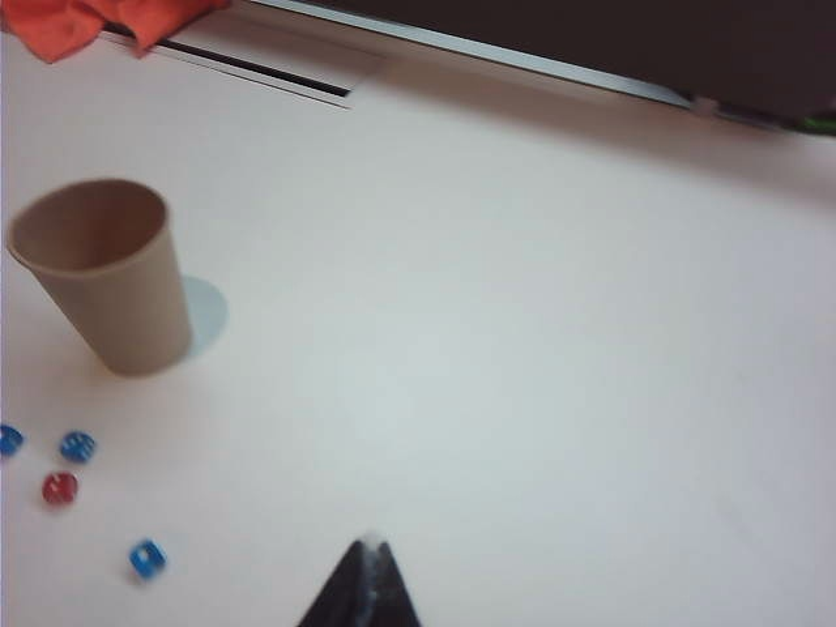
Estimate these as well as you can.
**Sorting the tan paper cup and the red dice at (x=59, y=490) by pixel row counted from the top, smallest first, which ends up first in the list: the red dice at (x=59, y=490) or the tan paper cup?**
the tan paper cup

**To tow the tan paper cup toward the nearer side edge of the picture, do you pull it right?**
no

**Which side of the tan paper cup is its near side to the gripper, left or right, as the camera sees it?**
right

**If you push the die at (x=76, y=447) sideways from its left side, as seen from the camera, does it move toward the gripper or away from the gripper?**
toward the gripper

